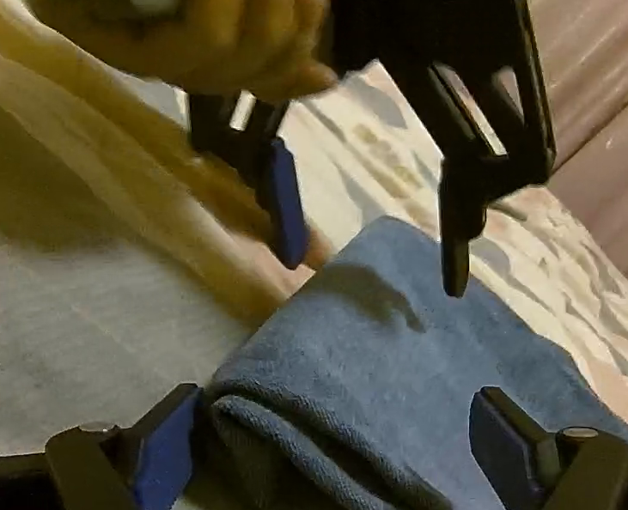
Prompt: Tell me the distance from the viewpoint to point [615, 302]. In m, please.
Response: 1.119 metres.

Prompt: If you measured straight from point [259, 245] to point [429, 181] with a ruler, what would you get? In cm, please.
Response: 36.9 centimetres.

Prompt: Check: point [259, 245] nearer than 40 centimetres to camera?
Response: Yes.

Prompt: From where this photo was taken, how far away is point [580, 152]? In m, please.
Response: 1.887 metres.

